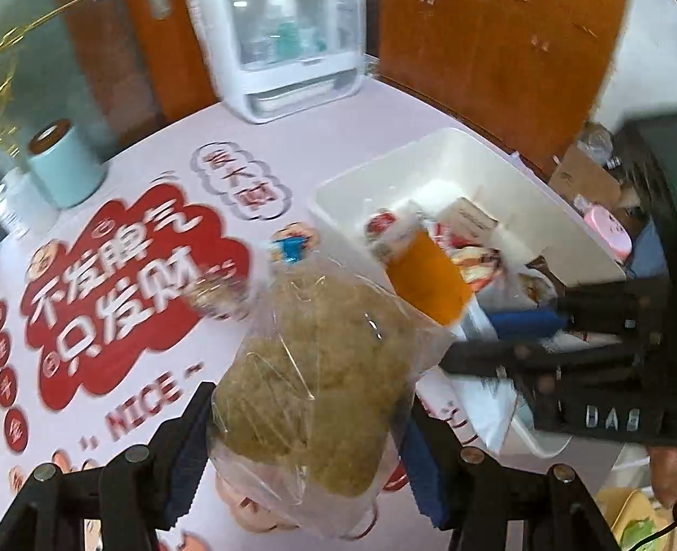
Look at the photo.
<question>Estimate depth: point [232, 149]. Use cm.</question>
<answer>49.4 centimetres.</answer>
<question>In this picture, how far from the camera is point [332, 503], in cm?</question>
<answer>Somewhere near 8.7 centimetres.</answer>
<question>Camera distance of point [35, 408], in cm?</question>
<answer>It's about 25.0 centimetres away.</answer>
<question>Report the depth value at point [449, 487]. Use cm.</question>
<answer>Close to 6.5 centimetres.</answer>
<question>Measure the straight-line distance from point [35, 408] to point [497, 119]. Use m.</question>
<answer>About 2.160 metres.</answer>
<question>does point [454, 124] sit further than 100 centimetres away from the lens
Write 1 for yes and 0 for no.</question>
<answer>0</answer>
